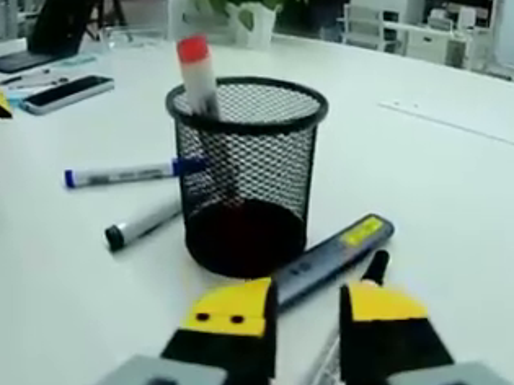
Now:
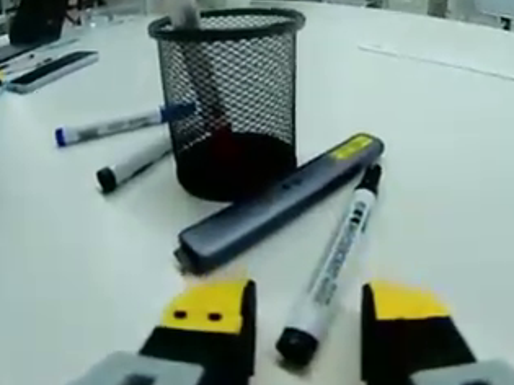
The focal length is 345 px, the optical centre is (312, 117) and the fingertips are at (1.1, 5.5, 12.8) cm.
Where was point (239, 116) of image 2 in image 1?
[253, 191]
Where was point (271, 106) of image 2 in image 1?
[286, 187]
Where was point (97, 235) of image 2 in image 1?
[101, 291]
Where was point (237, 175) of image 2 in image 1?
[245, 253]
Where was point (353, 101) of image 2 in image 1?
[368, 163]
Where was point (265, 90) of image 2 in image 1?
[281, 173]
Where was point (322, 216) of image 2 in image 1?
[327, 305]
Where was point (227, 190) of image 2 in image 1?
[234, 267]
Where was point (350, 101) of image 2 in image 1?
[364, 163]
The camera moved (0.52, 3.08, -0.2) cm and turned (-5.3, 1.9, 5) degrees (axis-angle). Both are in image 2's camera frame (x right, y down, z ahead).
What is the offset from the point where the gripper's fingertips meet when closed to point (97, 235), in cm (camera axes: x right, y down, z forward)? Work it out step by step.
In image 1: (101, 291)
Lens distortion: too large to triangulate
Depth ~ 15.3 cm
Right of the camera ~ -11.7 cm
Down from the camera ~ 6.4 cm
Offset = (right, down, depth) - fingertips = (-11.7, 6.4, 15.3) - (1.1, 5.5, 12.8) = (-12.8, 0.9, 2.5) cm
Between the fingers? no
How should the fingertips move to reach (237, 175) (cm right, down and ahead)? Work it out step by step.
In image 1: (245, 253)
Lens distortion: too large to triangulate
Depth ~ 18.5 cm
Right of the camera = (x - centre x) * depth / focal length = (237 - 312) * 18.5 / 345 = -4.0 cm
Down from the camera = (y - centre y) * depth / focal length = (175 - 117) * 18.5 / 345 = 3.1 cm
Offset = (right, down, depth) - fingertips = (-4.0, 3.1, 18.5) - (1.1, 5.5, 12.8) = (-5.1, -2.4, 5.7) cm
Between the fingers? no
